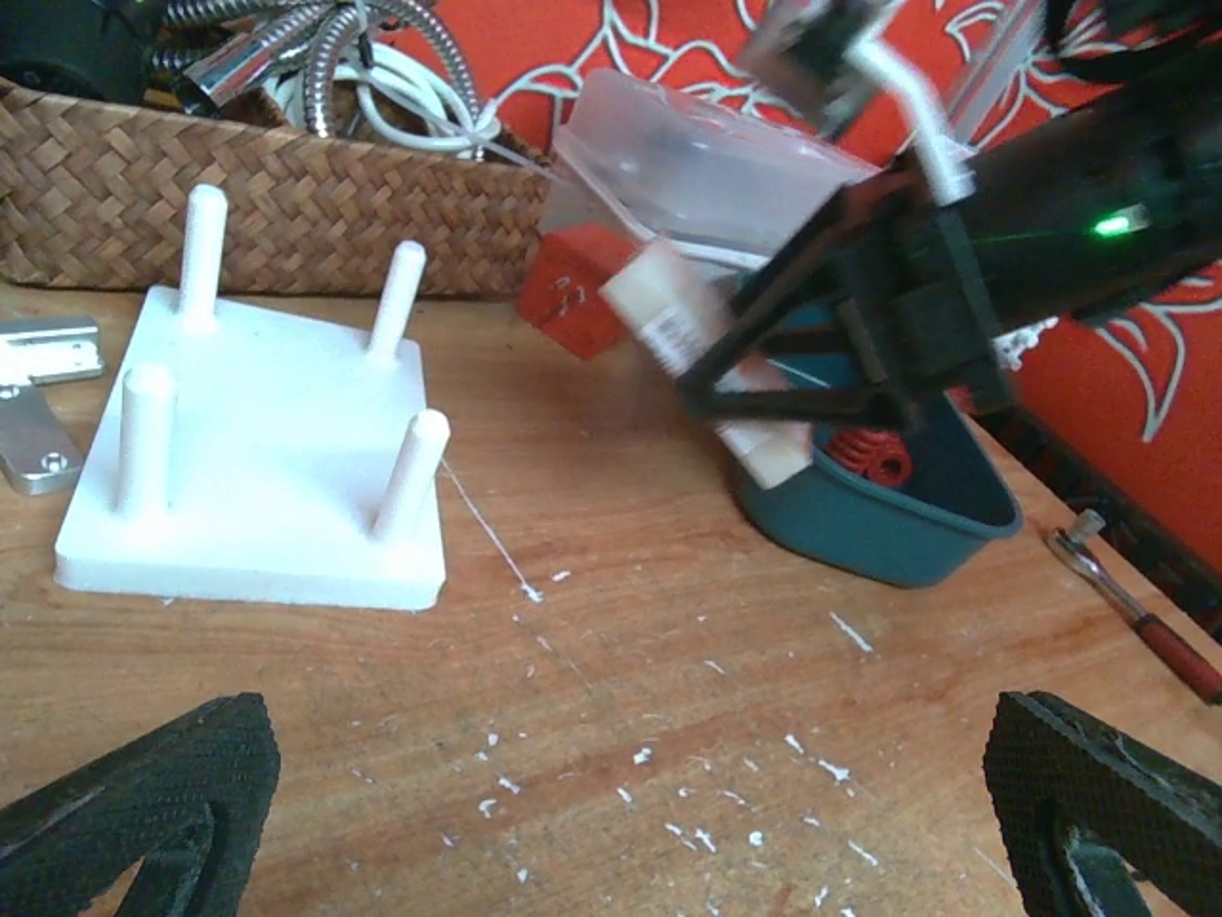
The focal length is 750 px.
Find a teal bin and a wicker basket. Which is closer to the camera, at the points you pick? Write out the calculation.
Teal bin: at (905, 535), depth ~ 38.8 cm
Wicker basket: at (100, 180), depth ~ 29.6 cm
Comparison: 29.6 < 38.8
Answer: wicker basket
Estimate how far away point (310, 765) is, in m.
0.219
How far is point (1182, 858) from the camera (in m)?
0.062
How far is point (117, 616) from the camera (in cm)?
22.8
